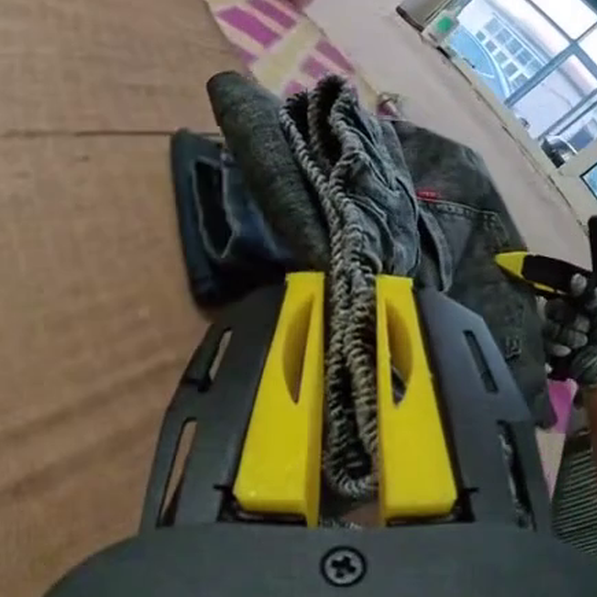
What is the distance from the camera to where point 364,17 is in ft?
3.995

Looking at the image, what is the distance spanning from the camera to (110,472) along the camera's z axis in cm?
25.8

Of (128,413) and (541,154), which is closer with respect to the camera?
(128,413)

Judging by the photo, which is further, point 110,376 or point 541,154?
point 541,154

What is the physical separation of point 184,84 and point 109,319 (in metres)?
0.439

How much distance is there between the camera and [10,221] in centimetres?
30.2

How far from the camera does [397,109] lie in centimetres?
118.7

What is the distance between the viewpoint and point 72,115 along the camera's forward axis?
15.73 inches

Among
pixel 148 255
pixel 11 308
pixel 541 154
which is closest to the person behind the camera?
pixel 11 308

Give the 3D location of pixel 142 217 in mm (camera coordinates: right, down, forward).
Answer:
(-169, -83, 395)

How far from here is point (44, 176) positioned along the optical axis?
1.128 feet

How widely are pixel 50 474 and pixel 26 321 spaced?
4.70 inches

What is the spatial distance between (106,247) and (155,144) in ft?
0.599

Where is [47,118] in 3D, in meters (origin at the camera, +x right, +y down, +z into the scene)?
(-0.302, -0.199, 0.375)

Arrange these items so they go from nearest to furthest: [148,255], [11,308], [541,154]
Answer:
1. [11,308]
2. [148,255]
3. [541,154]

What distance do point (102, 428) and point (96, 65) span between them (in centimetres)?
49.5

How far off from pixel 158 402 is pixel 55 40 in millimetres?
538

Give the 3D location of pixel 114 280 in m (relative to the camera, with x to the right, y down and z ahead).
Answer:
(-0.171, -0.014, 0.342)

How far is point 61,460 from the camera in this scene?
0.795 feet

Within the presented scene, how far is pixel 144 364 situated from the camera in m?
0.321

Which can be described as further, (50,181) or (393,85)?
(393,85)

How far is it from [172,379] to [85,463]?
0.103 m

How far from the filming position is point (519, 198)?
1.059 m
